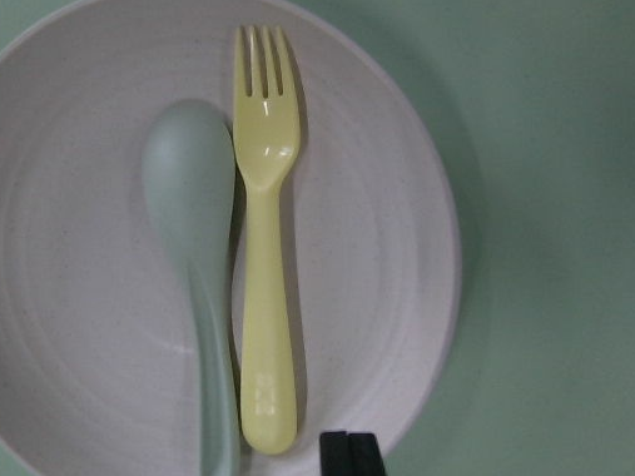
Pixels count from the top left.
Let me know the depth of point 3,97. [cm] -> 21.2
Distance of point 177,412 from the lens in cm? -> 23.4
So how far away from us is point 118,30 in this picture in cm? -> 21.2
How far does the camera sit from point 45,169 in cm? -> 22.8
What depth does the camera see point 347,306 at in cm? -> 22.4
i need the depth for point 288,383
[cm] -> 21.8
